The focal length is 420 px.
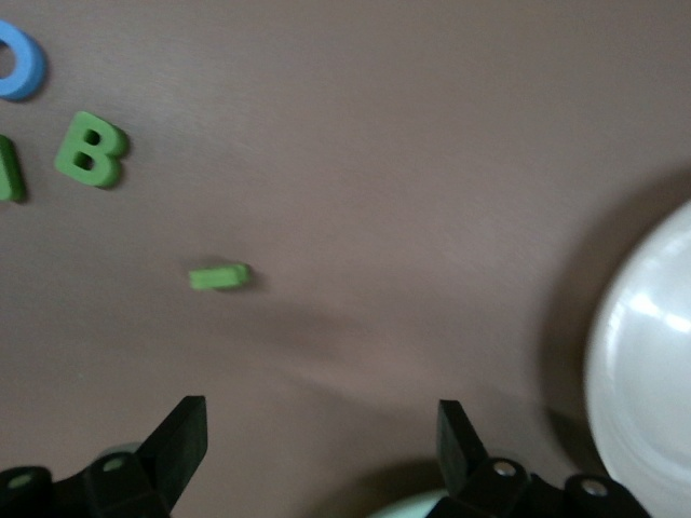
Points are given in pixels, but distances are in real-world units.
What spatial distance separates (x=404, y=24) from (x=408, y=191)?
0.266 feet

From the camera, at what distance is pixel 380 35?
0.668 feet

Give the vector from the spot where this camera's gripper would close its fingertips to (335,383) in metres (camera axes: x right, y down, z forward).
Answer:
(0.003, 0.002, 0.061)

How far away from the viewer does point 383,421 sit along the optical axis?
0.229 meters

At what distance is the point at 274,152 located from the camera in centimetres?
20.9

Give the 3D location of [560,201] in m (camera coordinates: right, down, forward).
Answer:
(0.111, -0.033, 0.217)

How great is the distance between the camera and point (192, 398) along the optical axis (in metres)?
0.145

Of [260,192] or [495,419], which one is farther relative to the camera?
[495,419]

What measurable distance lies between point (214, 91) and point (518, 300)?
0.621ft

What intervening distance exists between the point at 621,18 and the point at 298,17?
0.527 feet

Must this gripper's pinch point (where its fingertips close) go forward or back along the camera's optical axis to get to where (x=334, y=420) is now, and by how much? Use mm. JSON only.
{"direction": "forward", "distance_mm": 64}

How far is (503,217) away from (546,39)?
0.091 metres

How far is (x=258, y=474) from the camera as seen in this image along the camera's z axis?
0.757 ft

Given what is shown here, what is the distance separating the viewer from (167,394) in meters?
0.223

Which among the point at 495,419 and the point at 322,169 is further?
the point at 495,419

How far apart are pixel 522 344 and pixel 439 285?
0.057m

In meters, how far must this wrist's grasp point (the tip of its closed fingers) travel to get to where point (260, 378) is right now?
0.070

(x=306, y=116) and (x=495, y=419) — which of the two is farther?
(x=495, y=419)

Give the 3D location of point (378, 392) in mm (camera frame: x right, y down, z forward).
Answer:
(16, 70, 227)

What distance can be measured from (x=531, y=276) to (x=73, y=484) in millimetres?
209

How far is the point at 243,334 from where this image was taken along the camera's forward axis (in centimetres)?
22.0

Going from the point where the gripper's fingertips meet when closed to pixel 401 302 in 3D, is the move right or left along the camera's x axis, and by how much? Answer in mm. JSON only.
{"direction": "right", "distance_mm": 38}

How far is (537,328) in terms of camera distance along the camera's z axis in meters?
0.226

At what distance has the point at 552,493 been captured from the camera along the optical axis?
0.104 metres

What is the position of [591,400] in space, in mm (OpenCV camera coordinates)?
(125, 71, 214)
